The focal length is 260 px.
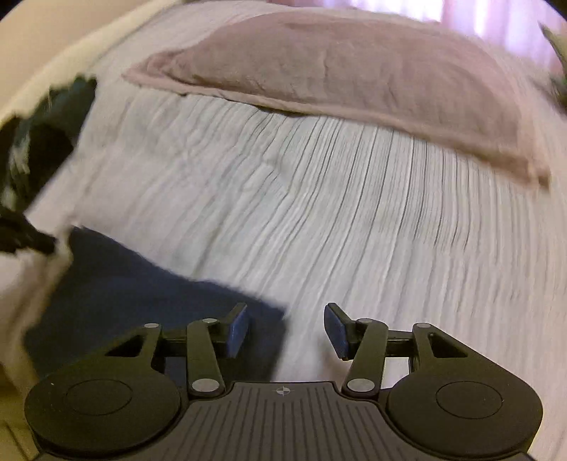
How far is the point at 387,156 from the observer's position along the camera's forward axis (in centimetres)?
22.4

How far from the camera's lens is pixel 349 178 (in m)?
0.22

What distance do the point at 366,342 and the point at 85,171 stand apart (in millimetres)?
417

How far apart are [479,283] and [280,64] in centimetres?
31.6

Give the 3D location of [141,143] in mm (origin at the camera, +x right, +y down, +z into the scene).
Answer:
(-187, -136, 297)

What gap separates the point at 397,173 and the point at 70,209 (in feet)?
1.33

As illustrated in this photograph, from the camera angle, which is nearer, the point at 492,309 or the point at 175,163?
the point at 492,309

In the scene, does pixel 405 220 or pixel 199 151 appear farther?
pixel 199 151

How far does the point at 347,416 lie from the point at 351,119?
27.9 centimetres

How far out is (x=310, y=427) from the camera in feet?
0.15

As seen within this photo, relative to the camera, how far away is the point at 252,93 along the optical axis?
29.3cm

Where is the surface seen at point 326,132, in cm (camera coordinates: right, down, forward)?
(4.9, -11.6, 25.1)

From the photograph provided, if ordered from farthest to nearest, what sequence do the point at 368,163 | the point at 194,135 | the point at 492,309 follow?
the point at 194,135 → the point at 368,163 → the point at 492,309

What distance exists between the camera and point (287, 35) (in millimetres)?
252

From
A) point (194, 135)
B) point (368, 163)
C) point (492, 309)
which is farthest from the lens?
point (194, 135)

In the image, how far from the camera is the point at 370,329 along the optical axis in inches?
3.27

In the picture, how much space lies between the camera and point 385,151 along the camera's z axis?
227mm

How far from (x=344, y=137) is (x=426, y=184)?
96 millimetres

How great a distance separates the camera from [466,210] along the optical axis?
0.605 feet

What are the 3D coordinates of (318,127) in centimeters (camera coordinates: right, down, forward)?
(4.2, -12.4, 25.7)

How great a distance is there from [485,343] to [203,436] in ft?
0.63

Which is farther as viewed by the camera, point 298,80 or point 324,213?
point 298,80

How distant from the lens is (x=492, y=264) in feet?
0.52
